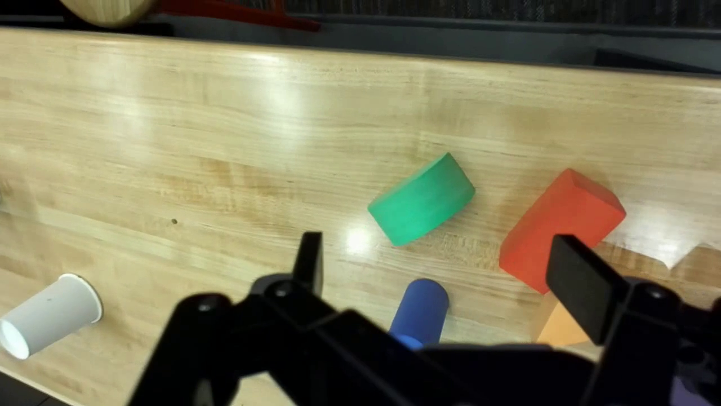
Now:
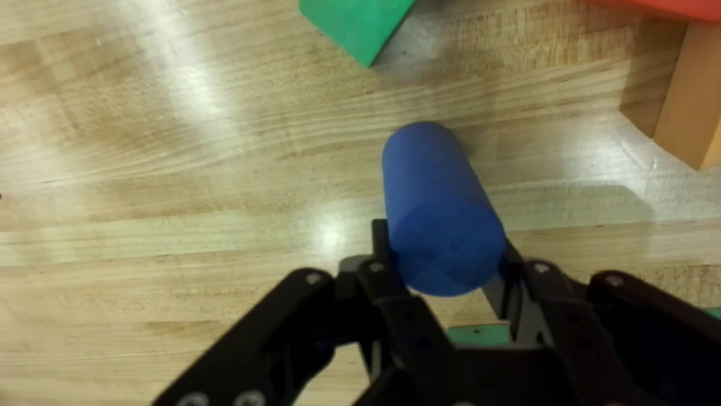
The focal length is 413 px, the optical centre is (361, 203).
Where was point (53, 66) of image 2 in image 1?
[234, 176]
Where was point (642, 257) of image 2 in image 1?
hidden
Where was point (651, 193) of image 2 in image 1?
hidden
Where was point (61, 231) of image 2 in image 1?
[201, 251]
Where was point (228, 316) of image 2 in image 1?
hidden
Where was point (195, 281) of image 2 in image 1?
hidden
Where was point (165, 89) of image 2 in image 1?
[288, 207]
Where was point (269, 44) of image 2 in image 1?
[348, 208]
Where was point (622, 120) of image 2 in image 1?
[517, 306]
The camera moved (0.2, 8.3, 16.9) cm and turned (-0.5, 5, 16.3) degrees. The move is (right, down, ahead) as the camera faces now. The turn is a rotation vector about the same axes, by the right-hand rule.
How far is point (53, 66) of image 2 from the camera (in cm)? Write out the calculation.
Match in image 1: (234, 176)
Lens distortion: small
Corrected for the turn = (234, 176) rotated by (0.5, -5, -16.3) degrees = (191, 215)
Shift in y = 215 − 66 = 149 px
Pixels from centre = 215 − 203 = 12 px
Depth = (focal length × move down − pixels from centre × move ahead) ÷ shift = (413 × 8.3 − 12 × 16.9) ÷ 149 = (3427.9 − 202.8) ÷ 149 = 3225.1 ÷ 149 = 21.6 cm
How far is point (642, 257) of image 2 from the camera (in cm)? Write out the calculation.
Match in image 1: hidden, so can't triangulate
Estimated depth ≈ 20.8 cm
